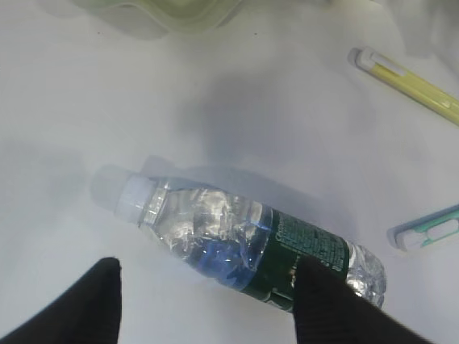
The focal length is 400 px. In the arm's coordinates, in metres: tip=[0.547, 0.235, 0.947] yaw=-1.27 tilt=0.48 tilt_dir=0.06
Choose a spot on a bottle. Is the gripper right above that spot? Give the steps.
Bottle: pixel (239, 241)
Going straight down, the gripper lands at: (179, 250)
Error right in the image ≈ 0.036 m
Error up in the image ≈ 0.007 m
Image right, in the arm's axes = (cos(yaw), sin(yaw)) = (cos(-1.27), sin(-1.27)) = (0.296, -0.955)
Image up, in the arm's axes = (-sin(yaw), cos(yaw)) = (0.955, 0.296)
Move = error right × image right + error up × image up = 0.036 × (0.296, -0.955) + 0.007 × (0.955, 0.296) = (0.017, -0.032) m
Target = tip + move = (0.547, 0.235) + (0.017, -0.032) = (0.564, 0.203) m
Distance to move = √(0.017² + (-0.032)²) = 0.036 m
Lined up (within 0.02 m)? 0.036 ≥ 0.02, so no
